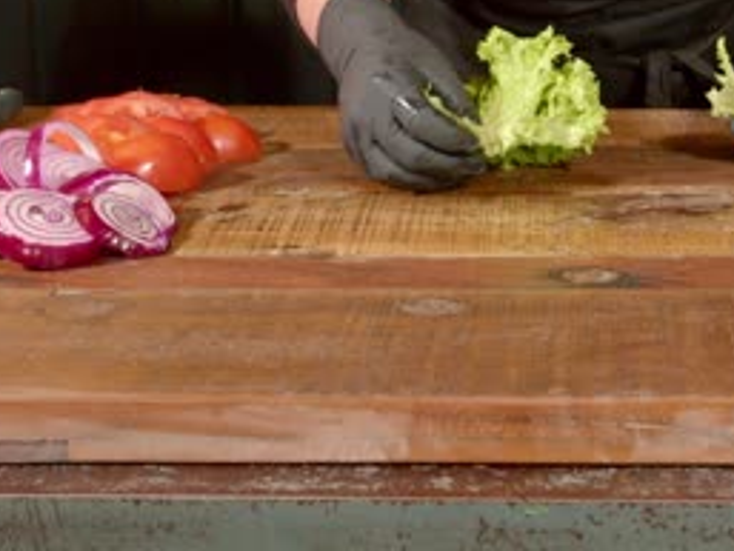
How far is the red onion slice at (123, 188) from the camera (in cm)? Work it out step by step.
Endpoints: (66, 183), (175, 228)
Physical size ≈ 12.3 cm
Apparent size = √((175 - 66)² + (228 - 183)²) = 118 px
Focal length ≈ 1870 px
Depth = focal length · physical size / apparent size = 1870 · 12.3 / 118 = 194.9 cm
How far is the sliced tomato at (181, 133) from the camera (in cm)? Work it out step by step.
Endpoints: (150, 115), (216, 167)
Physical size ≈ 10.1 cm
Apparent size = √((216 - 150)² + (167 - 115)²) = 84 px
Depth = focal length · physical size / apparent size = 1870 · 10.1 / 84 = 224.8 cm
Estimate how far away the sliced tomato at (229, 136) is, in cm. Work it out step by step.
Endpoints: (197, 119), (262, 153)
Physical size ≈ 8.9 cm
Apparent size = √((262 - 197)² + (153 - 119)²) = 73 px
Depth = focal length · physical size / apparent size = 1870 · 8.9 / 73 = 228.0 cm
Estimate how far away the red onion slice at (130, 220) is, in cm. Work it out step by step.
Endpoints: (98, 192), (157, 255)
Physical size ≈ 8.7 cm
Apparent size = √((157 - 98)² + (255 - 192)²) = 86 px
Depth = focal length · physical size / apparent size = 1870 · 8.7 / 86 = 189.2 cm
